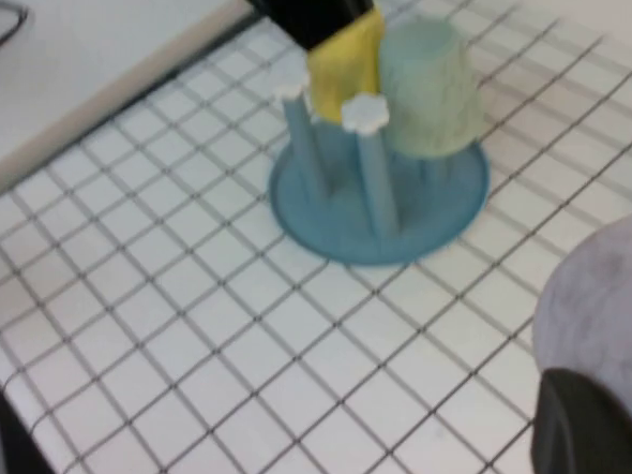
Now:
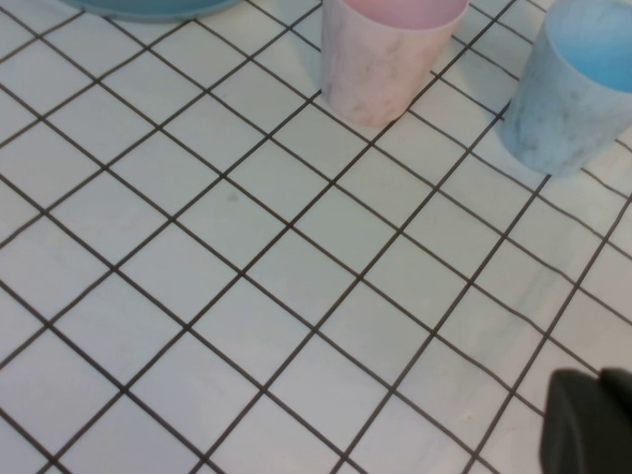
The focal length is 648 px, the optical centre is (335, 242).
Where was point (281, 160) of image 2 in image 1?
[484, 402]
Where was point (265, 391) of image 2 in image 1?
out of view
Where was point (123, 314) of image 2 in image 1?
out of view
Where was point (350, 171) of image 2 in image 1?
hidden
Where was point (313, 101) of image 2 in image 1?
[516, 339]
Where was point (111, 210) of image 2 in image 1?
[344, 450]
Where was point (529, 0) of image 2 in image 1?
out of view
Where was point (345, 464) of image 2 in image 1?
out of view
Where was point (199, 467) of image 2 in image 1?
out of view
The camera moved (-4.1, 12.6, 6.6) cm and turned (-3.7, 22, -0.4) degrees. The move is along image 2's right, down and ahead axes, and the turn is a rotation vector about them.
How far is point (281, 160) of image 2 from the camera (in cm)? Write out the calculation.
Match in image 1: (484, 402)
Lens distortion: small
With the camera's turn undone = (484, 402) rotated by (3.7, -22, 0.4) degrees = (230, 356)
Parallax in y = 356 - 160 = 196 px
Pixels from centre = 356 - 242 = 114 px
Depth = (focal length * move down - pixels from centre * move ahead) / parallax = (648 * 12.6 - 114 * 6.6) / 196 = (8164.8 - 752.4) / 196 = 7412.4 / 196 = 37.8 cm
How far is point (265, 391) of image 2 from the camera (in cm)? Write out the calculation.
Match in image 1: out of view, so can't triangulate
Depth by eye: about 30.7 cm
